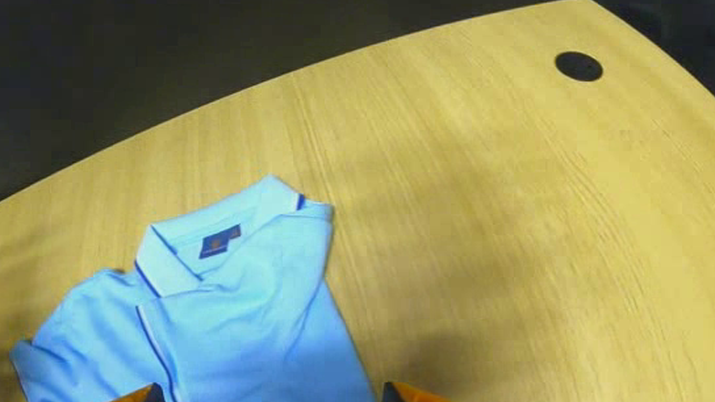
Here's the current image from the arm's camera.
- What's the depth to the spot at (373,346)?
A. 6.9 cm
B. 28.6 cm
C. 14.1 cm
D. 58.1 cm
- B.
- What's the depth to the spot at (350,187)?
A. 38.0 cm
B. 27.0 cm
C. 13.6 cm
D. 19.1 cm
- A.
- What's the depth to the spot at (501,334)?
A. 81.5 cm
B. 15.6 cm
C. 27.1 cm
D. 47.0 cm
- C.
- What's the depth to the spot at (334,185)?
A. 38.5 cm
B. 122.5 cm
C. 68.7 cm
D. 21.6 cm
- A.
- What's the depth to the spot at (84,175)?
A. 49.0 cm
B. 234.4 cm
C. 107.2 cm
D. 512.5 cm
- A.
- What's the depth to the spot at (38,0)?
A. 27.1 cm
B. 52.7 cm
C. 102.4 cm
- A.
